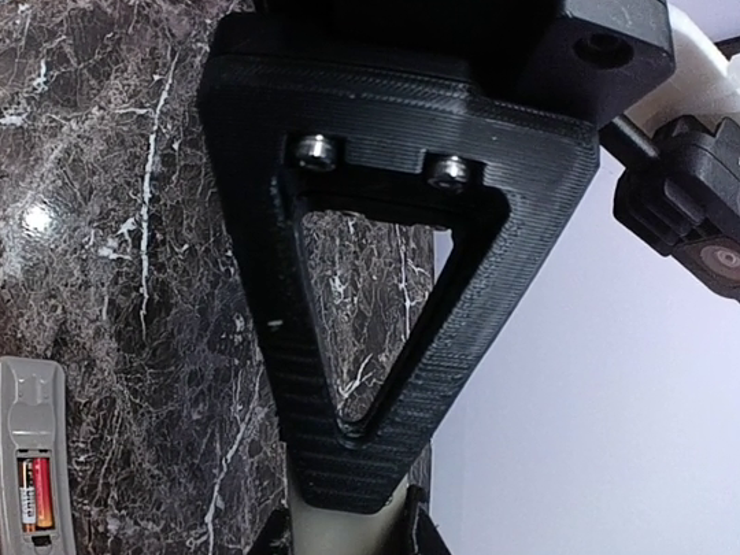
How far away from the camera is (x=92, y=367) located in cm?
27.5

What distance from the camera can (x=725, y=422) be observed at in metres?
0.460

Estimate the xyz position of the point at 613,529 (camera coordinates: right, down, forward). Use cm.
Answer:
(31.5, 31.8, 48.5)

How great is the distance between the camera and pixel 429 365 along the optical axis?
0.078 meters

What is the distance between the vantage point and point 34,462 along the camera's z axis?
209mm

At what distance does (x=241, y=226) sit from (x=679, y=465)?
62.5cm

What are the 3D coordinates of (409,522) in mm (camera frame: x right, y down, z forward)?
(8, 46, 80)

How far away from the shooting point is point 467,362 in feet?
0.258

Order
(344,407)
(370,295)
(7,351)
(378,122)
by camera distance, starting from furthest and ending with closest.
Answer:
(370,295), (344,407), (7,351), (378,122)

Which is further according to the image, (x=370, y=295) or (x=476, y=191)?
(x=370, y=295)

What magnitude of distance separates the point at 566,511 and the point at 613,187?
50.0cm

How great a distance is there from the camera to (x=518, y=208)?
0.235ft

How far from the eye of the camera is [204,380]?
35.4 cm

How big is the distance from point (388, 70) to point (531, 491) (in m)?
0.636

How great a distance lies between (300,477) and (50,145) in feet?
1.054

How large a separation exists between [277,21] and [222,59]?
1.1 centimetres

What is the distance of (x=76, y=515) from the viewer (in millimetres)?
234

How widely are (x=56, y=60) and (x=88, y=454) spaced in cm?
29.8

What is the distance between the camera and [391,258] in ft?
2.162

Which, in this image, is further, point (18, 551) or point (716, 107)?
point (18, 551)

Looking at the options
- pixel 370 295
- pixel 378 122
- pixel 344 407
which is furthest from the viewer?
pixel 370 295

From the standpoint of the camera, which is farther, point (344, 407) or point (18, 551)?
point (344, 407)

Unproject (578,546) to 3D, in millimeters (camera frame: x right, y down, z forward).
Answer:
(275, 344, 499)
